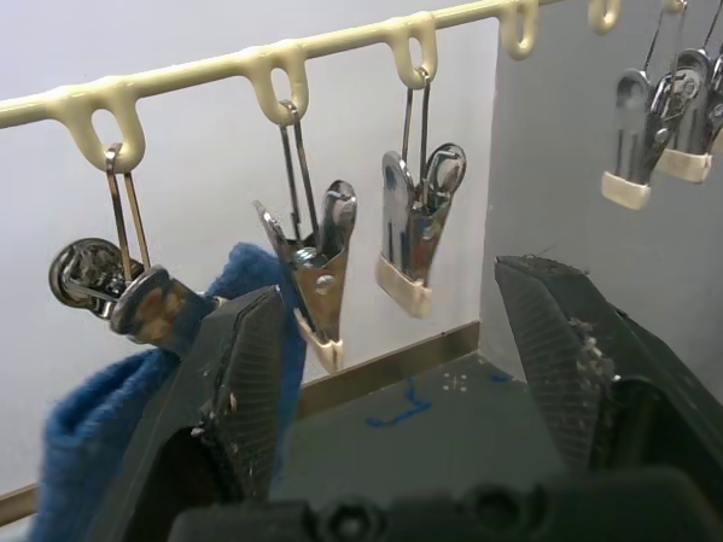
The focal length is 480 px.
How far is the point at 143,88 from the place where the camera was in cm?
12.9

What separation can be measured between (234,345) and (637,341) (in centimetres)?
6.2

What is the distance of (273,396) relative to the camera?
0.088 m

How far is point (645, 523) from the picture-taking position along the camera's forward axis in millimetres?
48

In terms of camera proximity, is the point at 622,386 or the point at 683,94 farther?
the point at 683,94

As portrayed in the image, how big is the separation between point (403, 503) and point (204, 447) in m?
0.028

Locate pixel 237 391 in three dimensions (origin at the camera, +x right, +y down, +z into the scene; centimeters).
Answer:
(-1.9, 1.8, 7.2)

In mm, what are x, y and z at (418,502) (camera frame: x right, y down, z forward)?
(7, 29, 61)

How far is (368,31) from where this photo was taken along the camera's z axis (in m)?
0.154

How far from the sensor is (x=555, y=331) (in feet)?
0.255

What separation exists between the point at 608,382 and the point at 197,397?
5.8cm

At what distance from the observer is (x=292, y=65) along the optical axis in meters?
0.146

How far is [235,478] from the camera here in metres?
0.068

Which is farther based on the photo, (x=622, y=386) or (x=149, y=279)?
(x=149, y=279)

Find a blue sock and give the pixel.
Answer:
[101,446]

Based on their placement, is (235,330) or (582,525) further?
(235,330)

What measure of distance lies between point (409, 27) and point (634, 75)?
0.111m

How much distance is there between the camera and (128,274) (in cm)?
13.8
